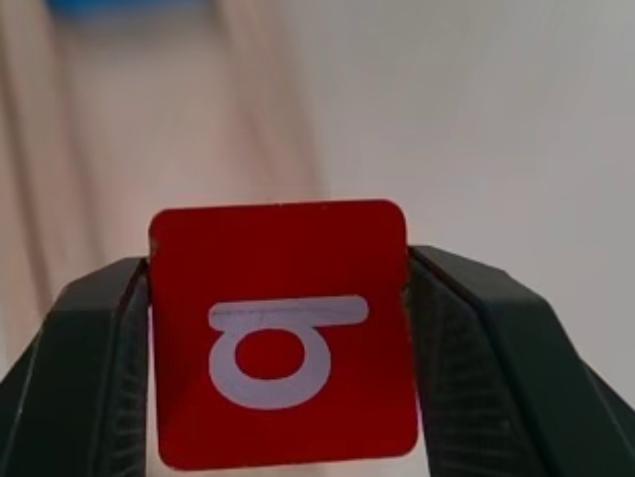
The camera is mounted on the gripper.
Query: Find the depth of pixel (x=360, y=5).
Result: 15.9 centimetres
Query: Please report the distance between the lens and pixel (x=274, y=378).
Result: 10.0 centimetres
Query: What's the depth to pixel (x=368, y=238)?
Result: 10.2 centimetres
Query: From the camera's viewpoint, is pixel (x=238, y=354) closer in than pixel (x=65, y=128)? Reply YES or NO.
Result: YES
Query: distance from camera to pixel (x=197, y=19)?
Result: 15.3 centimetres
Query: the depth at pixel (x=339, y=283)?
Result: 10.1 centimetres
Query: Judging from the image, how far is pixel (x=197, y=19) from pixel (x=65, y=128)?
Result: 3.3 centimetres
